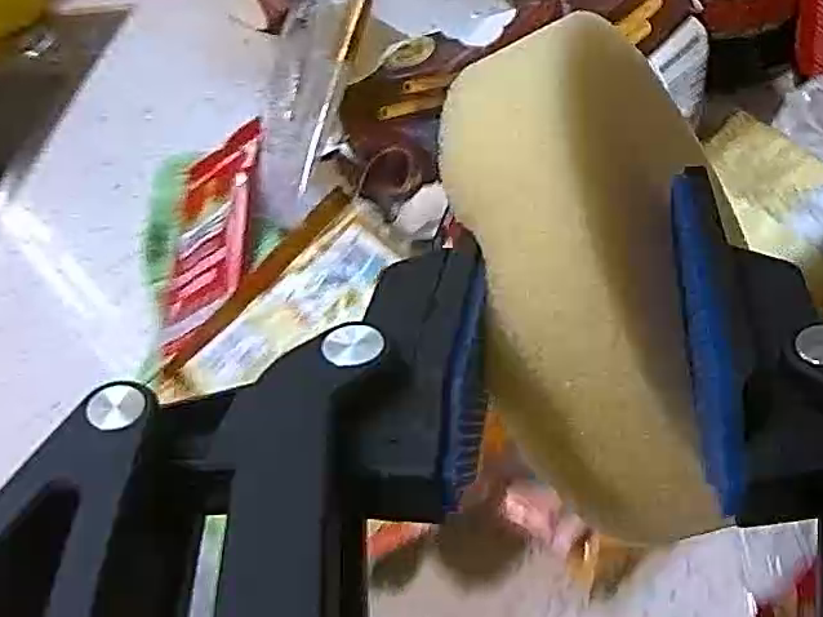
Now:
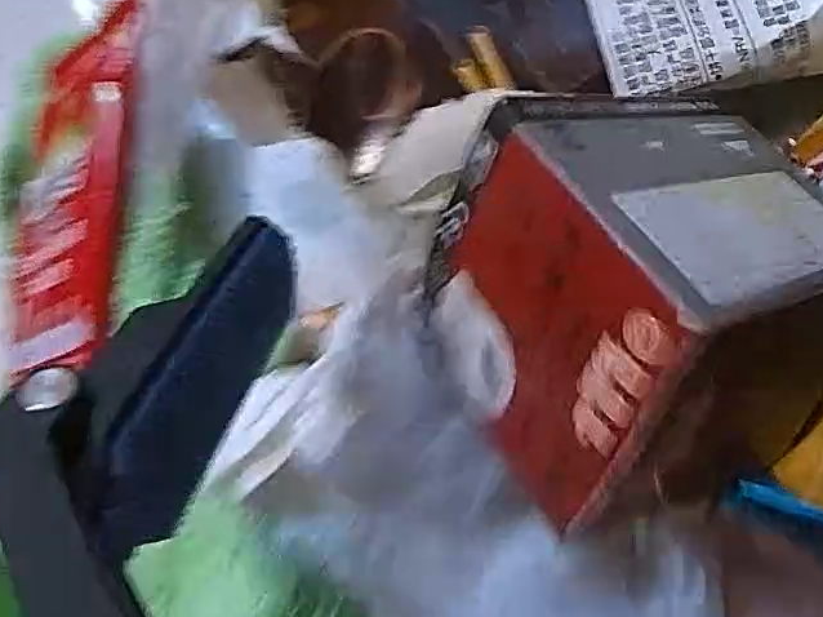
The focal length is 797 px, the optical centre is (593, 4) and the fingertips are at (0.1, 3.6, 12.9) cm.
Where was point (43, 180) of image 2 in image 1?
[192, 231]
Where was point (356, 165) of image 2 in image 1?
[388, 214]
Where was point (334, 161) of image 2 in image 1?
[376, 212]
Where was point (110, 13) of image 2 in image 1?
[236, 135]
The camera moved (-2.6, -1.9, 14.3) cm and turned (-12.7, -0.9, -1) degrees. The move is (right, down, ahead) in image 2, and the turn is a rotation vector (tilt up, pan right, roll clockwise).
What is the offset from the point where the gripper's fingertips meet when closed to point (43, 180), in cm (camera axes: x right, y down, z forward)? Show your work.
Match in image 1: (192, 231)
Lens distortion: too large to triangulate
Estimated depth: about 16.7 cm
Right of the camera: about -14.3 cm
Down from the camera: about 4.6 cm
From the fingertips = (right, down, depth) - fingertips = (-14.3, 4.6, 16.7) - (0.1, 3.6, 12.9) = (-14.4, 1.0, 3.8) cm
Between the fingers? no
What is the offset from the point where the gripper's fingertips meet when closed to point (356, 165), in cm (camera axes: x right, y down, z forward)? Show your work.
Match in image 1: (388, 214)
Lens distortion: small
Corrected for the turn = (388, 214) rotated by (12.7, 0.9, 1) degrees = (406, 29)
Shift in y = 29 - 165 = -136 px
Pixels from centre = 29 - 4 = 25 px
Depth = (focal length * move down - pixels from centre * move ahead) / shift = (797 * (-1.9) - 25 * 14.3) / (-136) = (-1514.3 - 357.5) / (-136) = -1871.8 / (-136) = 13.8 cm
Right of the camera: about -4.3 cm
Down from the camera: about 2.9 cm
From the fingertips = (right, down, depth) - fingertips = (-4.3, 2.9, 13.8) - (0.1, 3.6, 12.9) = (-4.4, -0.7, 0.9) cm
Between the fingers? maybe
